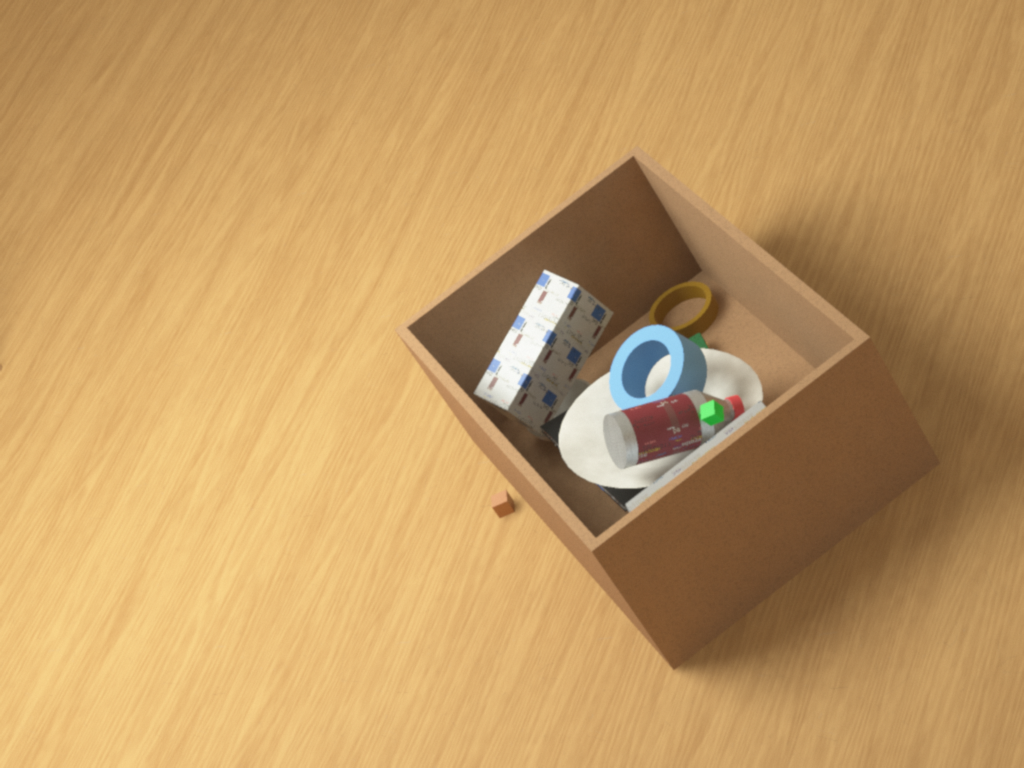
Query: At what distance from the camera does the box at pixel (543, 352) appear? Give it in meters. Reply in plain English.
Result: The camera is 3.52 metres from the box at pixel (543, 352).
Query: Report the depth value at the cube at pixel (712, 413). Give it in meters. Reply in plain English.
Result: The depth is 3.25 metres.
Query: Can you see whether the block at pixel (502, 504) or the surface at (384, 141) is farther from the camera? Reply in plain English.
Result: I think the surface at (384, 141).
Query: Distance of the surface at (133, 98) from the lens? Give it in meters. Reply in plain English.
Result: 4.85 metres, roughly.
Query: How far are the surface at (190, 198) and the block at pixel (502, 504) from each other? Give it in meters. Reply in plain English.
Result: roughly 1.18 metres
